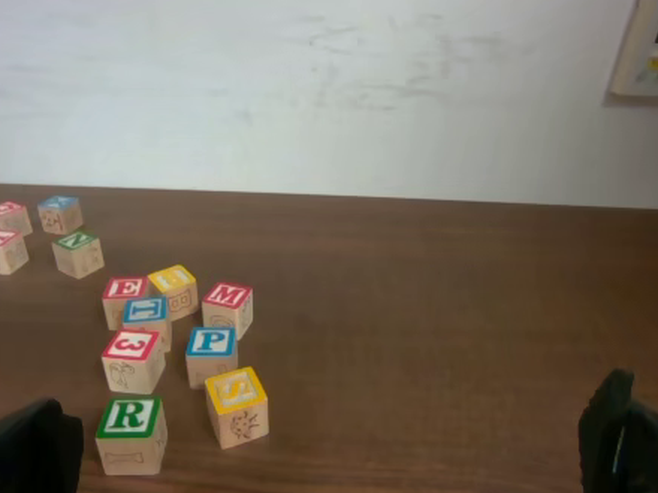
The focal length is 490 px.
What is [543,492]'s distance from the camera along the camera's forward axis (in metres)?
0.28

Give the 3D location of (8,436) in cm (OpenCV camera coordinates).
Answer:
(-4.8, 2.9, 7.0)

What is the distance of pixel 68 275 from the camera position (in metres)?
0.44

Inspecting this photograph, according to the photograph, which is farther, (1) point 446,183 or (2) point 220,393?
(1) point 446,183

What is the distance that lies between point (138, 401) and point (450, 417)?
7.73 inches

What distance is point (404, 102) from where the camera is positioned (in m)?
0.58

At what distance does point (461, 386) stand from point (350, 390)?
79mm

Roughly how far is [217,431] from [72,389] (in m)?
0.12

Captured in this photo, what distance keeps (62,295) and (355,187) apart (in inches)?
14.27

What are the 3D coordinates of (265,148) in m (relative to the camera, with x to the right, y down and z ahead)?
(-0.079, -0.122, 0.601)

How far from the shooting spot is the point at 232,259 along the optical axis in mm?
481

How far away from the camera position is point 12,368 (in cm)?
33.2

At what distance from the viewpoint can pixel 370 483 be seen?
10.74 inches

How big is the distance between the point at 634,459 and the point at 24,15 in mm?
657

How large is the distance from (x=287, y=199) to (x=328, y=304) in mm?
227

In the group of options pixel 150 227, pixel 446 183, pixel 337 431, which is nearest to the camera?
pixel 337 431

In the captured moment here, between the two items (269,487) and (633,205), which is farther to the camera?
(633,205)

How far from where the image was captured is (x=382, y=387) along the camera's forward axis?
1.113 feet

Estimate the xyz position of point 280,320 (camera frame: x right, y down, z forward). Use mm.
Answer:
(-40, 61, 397)

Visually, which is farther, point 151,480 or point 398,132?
point 398,132

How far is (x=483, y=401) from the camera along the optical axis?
33.4 cm

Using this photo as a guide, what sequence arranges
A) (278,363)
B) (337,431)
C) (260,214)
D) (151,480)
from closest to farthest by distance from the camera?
1. (151,480)
2. (337,431)
3. (278,363)
4. (260,214)

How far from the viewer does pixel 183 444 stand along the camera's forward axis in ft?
0.94
